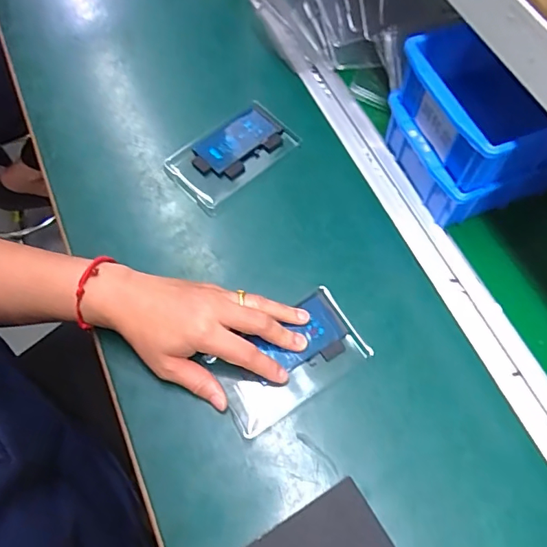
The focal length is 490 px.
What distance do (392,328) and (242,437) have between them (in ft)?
0.523

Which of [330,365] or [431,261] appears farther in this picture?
[431,261]

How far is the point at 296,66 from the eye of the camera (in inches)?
22.31

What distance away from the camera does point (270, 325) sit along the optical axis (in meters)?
0.395

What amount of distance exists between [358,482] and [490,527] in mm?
103

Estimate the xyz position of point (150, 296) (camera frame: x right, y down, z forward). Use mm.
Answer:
(-98, 18, 388)

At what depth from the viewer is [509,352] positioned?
1.404ft

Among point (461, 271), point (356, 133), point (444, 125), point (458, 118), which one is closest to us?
point (458, 118)

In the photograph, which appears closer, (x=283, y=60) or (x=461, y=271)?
(x=461, y=271)

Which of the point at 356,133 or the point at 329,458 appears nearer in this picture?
the point at 329,458

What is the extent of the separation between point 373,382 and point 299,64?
1.230ft

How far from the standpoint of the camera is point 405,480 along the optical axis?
380 millimetres

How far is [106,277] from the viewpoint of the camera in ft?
1.297

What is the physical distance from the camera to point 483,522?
1.213 ft

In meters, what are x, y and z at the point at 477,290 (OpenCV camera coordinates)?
(0.190, 0.016, 0.451)

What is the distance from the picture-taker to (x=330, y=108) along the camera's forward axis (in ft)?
1.792

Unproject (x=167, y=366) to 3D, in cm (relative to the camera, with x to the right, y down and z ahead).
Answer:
(-8.4, 7.3, 38.3)

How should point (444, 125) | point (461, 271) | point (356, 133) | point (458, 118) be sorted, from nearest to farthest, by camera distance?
point (458, 118) < point (444, 125) < point (461, 271) < point (356, 133)

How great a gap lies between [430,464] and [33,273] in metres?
0.354

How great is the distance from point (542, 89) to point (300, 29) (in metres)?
0.337

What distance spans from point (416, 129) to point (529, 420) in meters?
0.269

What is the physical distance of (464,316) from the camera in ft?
1.446

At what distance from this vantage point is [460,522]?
369 mm
